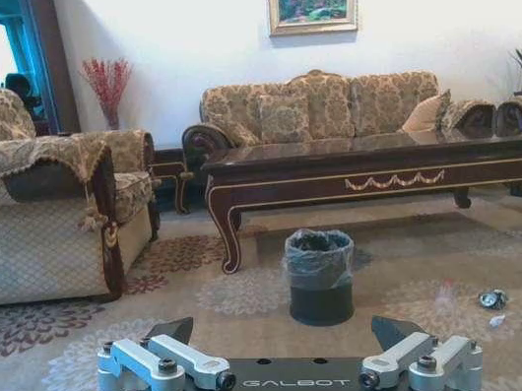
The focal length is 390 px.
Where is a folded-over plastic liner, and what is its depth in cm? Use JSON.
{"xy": [317, 257], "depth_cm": 122.8}
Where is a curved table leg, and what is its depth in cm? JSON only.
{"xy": [462, 201], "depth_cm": 253.4}
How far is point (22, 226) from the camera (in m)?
1.459
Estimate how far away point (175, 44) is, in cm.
338.4
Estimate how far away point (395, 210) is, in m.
2.633
